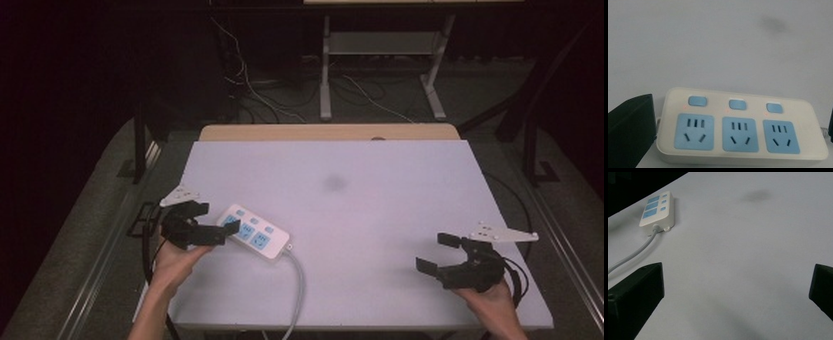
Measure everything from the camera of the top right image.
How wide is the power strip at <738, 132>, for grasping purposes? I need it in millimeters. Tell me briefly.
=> In reality, the power strip at <738, 132> is 74 millimeters wide.
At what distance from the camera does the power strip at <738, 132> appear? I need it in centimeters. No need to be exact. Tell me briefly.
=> The estimated depth of the power strip at <738, 132> from the camera is 17 centimeters.
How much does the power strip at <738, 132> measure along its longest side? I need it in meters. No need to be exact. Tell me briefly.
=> The actual length of the power strip at <738, 132> is close to 0.17 meters.
